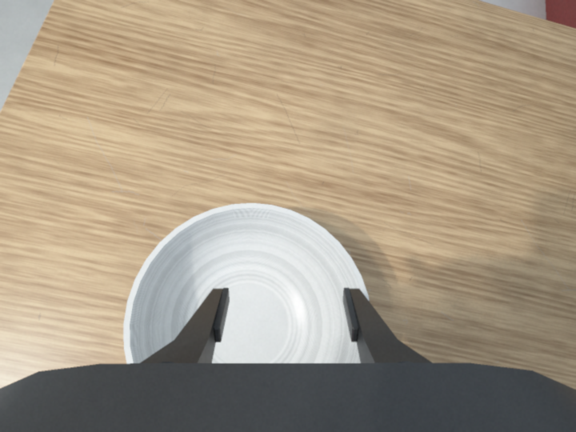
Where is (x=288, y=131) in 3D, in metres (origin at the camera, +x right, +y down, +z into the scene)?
(0.000, -0.066, 0.321)

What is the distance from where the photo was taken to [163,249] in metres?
0.228

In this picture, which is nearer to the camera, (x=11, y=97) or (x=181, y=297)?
(x=181, y=297)

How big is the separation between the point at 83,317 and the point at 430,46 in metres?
0.358

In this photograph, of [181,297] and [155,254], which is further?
[181,297]

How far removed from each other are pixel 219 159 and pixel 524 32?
12.93 inches

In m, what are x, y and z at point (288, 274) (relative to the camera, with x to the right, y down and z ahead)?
(0.000, 0.040, 0.276)

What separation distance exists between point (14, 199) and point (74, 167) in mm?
42

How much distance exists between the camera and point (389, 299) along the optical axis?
293 millimetres

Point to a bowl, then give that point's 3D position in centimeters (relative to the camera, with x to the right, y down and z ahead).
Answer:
[263, 281], at (-1.7, 4.4, 27.7)

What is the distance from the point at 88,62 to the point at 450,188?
299 mm

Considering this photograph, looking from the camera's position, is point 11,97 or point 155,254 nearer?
point 155,254

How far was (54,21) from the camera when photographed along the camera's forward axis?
0.316 meters

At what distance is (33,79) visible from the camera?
29.9 cm

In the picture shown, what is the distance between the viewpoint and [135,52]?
32.0 cm

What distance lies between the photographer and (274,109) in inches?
12.81

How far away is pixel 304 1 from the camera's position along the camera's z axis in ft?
1.197

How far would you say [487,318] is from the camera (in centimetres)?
30.2
